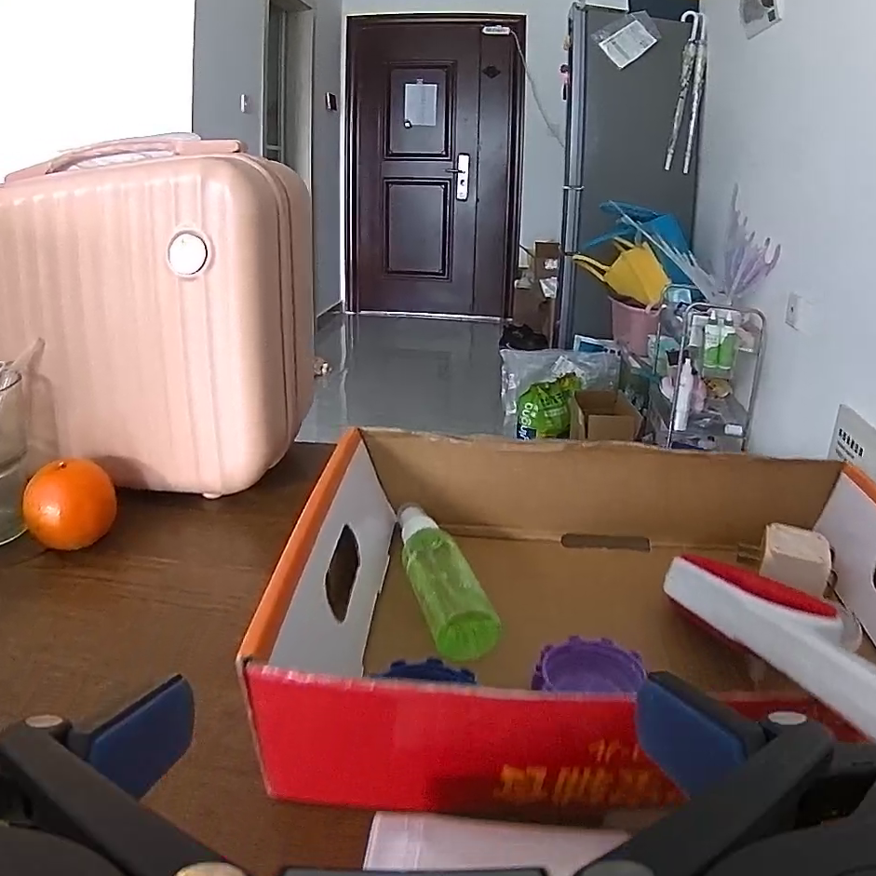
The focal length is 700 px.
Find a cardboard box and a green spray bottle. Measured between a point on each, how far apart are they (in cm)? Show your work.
Cardboard box: at (608, 763), depth ≈ 22.4 cm
Green spray bottle: at (445, 586), depth ≈ 34.0 cm
Offset in the image plane ≈ 7.3 cm
Depth offset = 34.0 - 22.4 = 11.6 cm
Distance = sqrt(offset in the image plane^2 + depth offset^2) = sqrt(7.3^2 + 11.6^2) = 13.7 cm
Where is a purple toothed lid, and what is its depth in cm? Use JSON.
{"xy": [585, 666], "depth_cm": 30.2}
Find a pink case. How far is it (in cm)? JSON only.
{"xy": [114, 316], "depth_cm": 41.1}
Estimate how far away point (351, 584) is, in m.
0.339
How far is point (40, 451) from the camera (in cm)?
44.4
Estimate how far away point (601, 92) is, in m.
2.433
